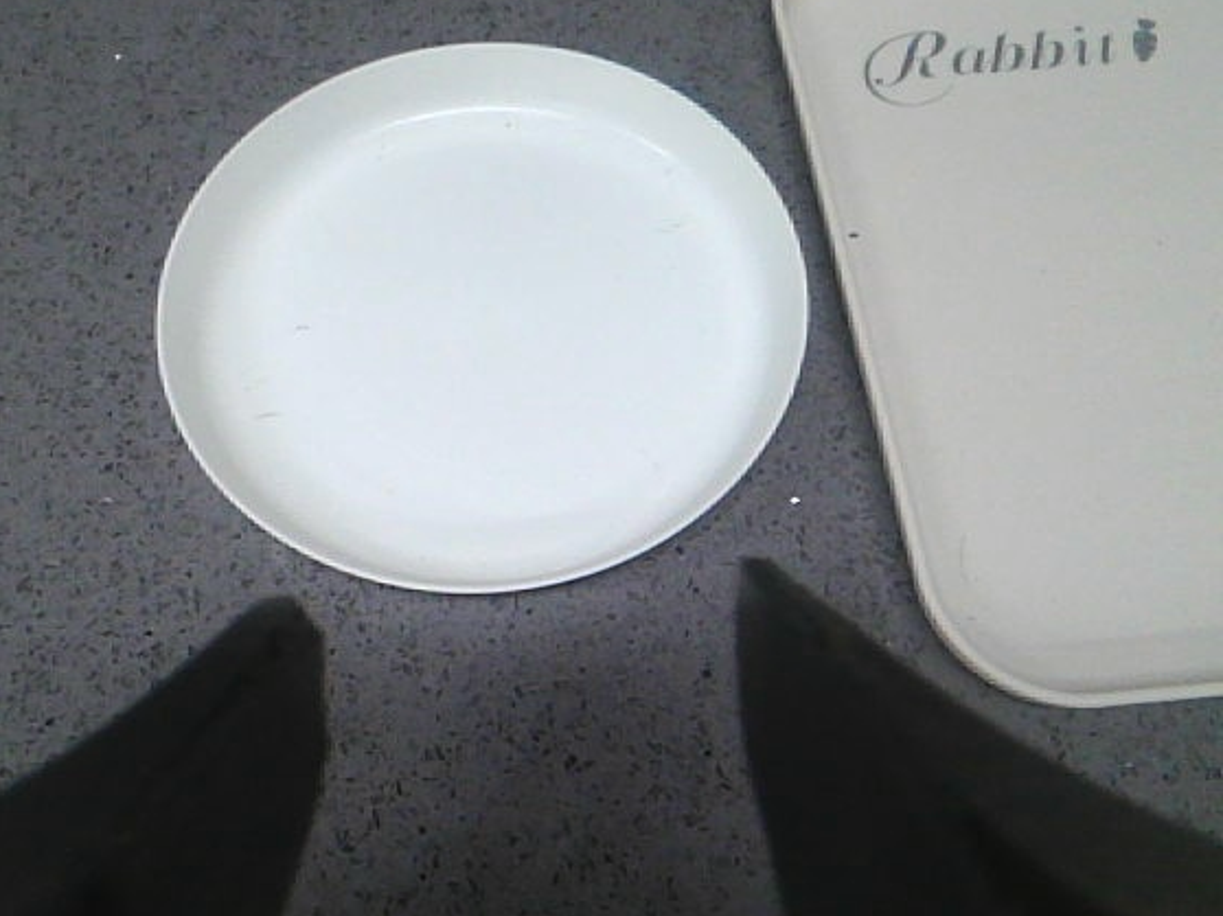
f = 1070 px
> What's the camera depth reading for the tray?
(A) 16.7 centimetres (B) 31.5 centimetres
B
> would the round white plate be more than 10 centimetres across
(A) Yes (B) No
A
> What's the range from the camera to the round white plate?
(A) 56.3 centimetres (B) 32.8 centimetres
B
